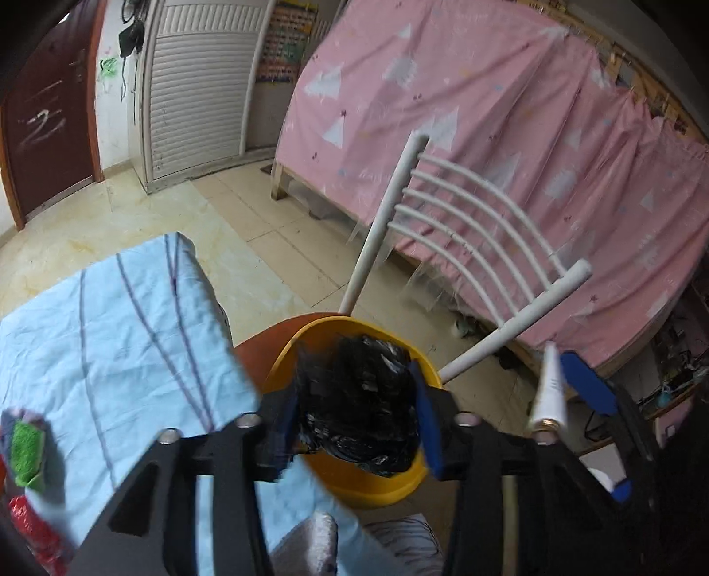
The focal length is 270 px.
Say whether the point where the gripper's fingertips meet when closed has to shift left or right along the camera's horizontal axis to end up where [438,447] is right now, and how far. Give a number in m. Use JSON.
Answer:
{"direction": "right", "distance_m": 0.025}

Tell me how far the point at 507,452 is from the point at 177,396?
179 mm

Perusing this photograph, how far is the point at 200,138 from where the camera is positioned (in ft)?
4.310

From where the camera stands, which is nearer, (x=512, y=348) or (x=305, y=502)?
(x=305, y=502)

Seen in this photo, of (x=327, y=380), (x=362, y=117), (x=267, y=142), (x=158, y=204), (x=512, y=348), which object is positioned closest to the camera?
(x=327, y=380)

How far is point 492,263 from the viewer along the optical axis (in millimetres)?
1035

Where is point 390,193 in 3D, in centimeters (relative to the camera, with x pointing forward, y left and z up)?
(45.4, -6.1, 19.2)

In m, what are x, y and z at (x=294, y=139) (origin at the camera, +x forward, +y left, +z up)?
(1.218, 0.318, 0.853)

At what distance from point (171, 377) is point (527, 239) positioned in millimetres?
1192

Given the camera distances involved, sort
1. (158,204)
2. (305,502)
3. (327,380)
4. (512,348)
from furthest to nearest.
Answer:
(158,204) → (512,348) → (305,502) → (327,380)

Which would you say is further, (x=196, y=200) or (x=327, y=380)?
(x=196, y=200)

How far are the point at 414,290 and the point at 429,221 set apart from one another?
76.2 cm

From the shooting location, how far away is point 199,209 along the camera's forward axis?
132.6 centimetres

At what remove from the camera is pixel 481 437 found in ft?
0.221

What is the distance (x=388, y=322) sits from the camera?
1232 mm

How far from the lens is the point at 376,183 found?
1.129m

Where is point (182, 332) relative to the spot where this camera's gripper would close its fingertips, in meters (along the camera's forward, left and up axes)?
(0.038, 0.126, 0.013)

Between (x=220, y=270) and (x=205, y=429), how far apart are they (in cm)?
114.5

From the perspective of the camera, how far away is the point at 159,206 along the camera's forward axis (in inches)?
49.31

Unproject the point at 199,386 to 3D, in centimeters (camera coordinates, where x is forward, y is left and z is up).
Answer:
(15.1, 10.2, -5.5)

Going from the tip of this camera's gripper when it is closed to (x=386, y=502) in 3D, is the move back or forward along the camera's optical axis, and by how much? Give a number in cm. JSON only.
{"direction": "forward", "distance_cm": 9.7}

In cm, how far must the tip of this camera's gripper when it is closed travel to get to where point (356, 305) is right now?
111.2

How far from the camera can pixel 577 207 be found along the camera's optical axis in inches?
29.63

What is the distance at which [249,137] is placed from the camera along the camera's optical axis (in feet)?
5.414

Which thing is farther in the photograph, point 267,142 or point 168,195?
point 267,142

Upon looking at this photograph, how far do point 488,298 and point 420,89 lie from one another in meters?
0.978

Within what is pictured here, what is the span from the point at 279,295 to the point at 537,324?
43.78 inches
